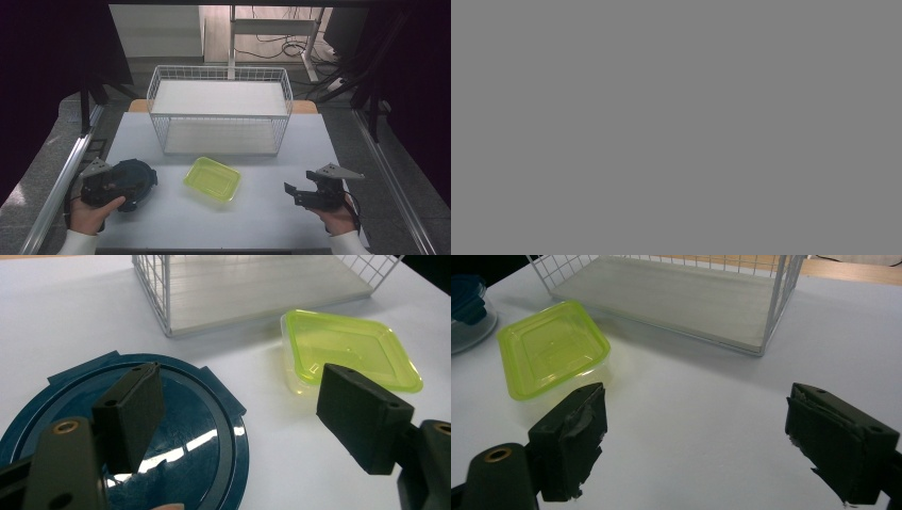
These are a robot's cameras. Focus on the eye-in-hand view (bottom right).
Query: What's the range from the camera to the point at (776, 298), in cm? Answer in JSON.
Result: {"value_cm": 22.7}
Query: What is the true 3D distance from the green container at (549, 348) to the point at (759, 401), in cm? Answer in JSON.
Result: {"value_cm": 24.8}
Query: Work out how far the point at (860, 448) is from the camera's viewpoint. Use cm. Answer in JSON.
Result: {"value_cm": 6.3}
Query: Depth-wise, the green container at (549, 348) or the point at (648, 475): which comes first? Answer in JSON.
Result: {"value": "point at (648, 475)"}
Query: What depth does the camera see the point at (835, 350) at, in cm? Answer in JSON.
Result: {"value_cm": 27.1}
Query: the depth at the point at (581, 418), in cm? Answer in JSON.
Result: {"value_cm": 7.6}
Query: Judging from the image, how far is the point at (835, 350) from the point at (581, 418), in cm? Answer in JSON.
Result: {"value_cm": 29.7}
